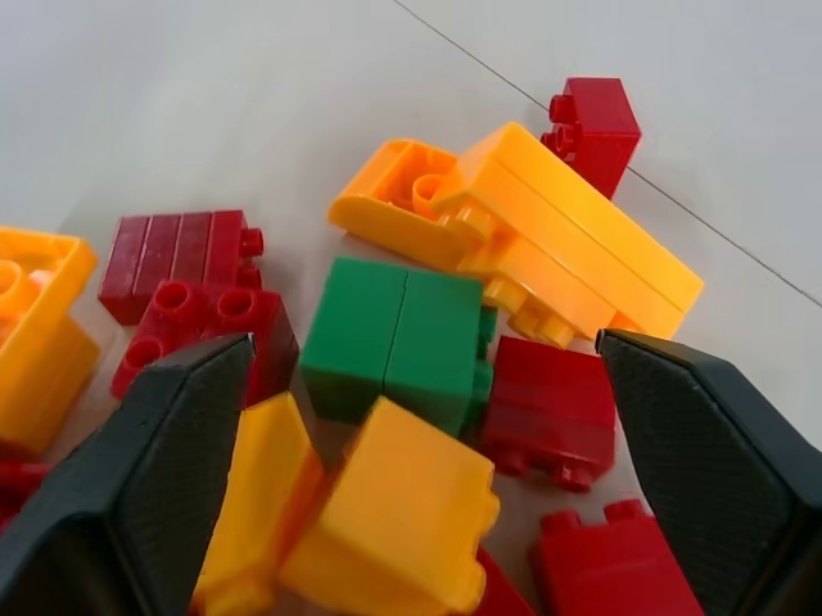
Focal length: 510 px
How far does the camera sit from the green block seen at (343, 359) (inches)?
Around 4.3 inches
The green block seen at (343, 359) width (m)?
Around 0.018 metres
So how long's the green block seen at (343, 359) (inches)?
Around 1.6 inches
